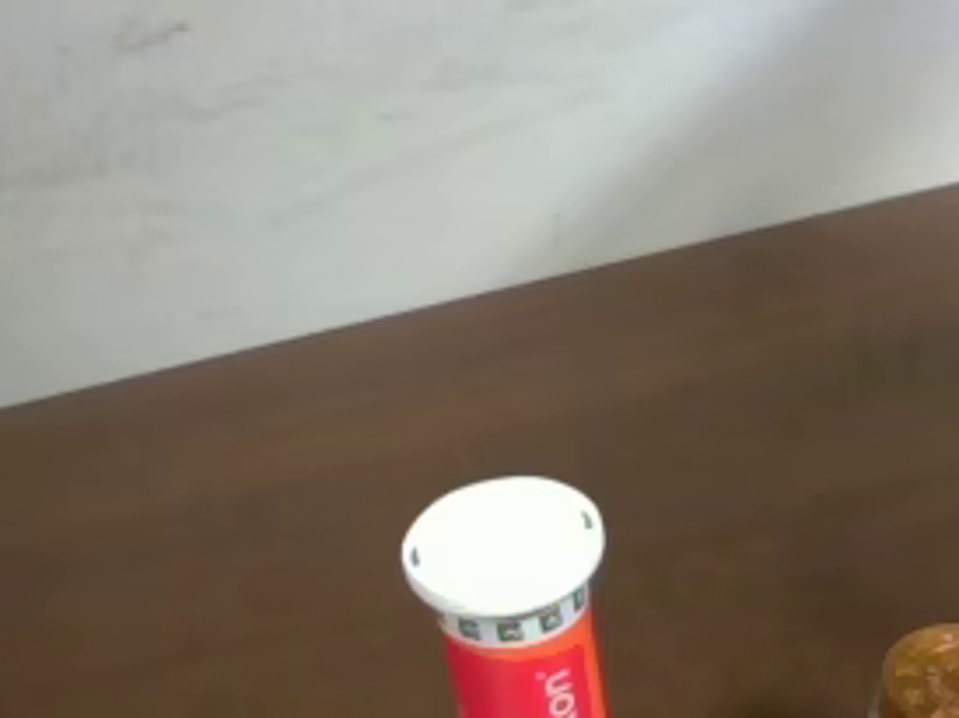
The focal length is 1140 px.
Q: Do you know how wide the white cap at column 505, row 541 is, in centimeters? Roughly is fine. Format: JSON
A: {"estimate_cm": 3}
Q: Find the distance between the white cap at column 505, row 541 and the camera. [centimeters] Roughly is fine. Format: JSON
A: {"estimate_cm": 18}
